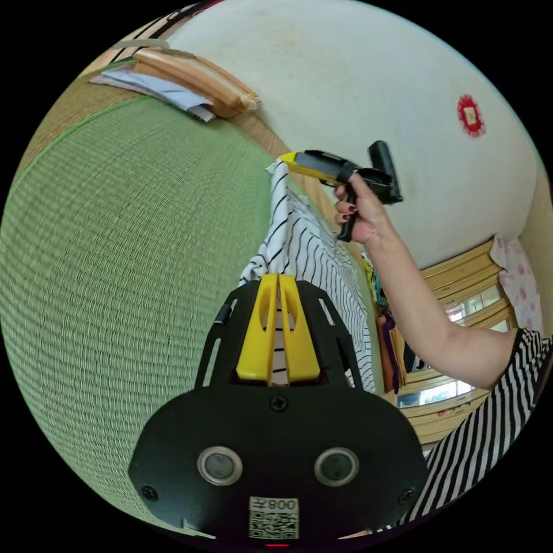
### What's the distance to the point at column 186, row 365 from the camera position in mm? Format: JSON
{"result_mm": 126}

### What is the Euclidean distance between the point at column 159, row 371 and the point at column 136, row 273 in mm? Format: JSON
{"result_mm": 89}

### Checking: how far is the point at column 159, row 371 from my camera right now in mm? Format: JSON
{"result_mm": 105}

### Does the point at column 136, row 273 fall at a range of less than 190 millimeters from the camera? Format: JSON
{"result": true}

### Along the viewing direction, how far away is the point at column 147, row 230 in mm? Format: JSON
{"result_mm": 131}

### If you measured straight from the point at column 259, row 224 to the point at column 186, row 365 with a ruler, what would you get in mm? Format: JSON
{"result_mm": 249}

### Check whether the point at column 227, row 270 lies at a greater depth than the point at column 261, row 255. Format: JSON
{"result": false}

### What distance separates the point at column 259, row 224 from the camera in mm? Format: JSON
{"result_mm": 289}

